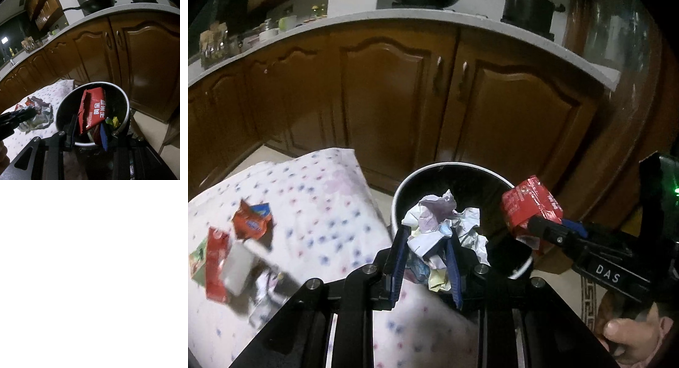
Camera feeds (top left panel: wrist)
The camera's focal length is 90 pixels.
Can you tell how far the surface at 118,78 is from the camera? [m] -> 0.588 m
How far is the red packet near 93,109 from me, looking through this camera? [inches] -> 4.4 in
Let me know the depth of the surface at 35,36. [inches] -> 54.3 in
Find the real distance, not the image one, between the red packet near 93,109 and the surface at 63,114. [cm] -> 16.4 cm
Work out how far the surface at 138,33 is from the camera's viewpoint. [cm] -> 28.6 cm
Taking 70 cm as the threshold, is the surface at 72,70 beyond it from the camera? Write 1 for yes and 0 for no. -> 1
